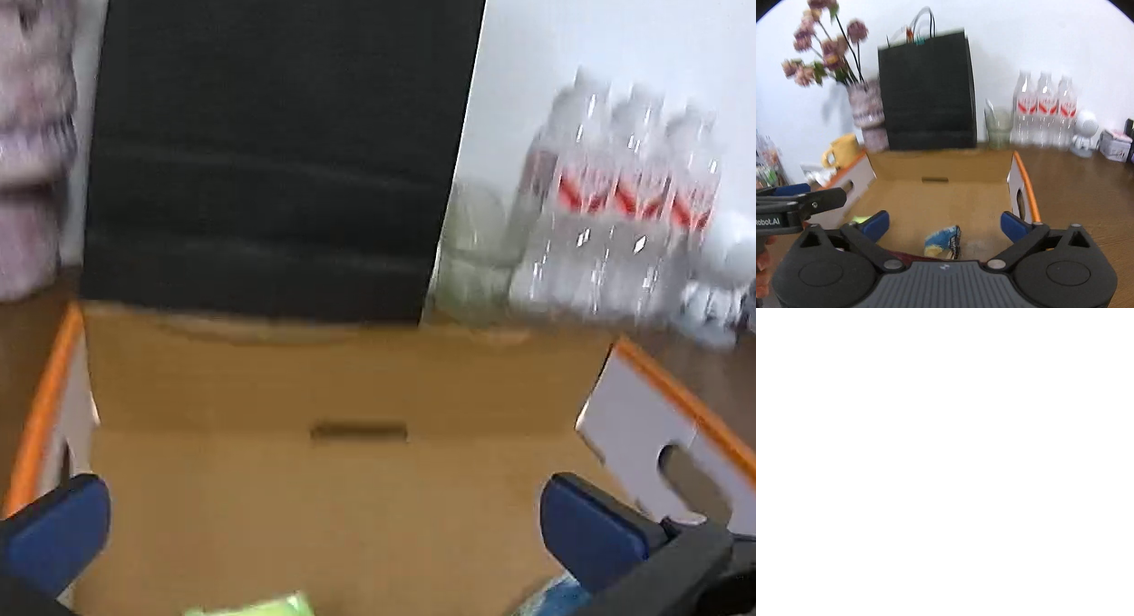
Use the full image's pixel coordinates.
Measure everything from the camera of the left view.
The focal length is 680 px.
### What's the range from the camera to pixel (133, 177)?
433 mm

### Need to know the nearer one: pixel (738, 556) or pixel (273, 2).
pixel (738, 556)

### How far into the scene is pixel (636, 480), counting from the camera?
384 mm

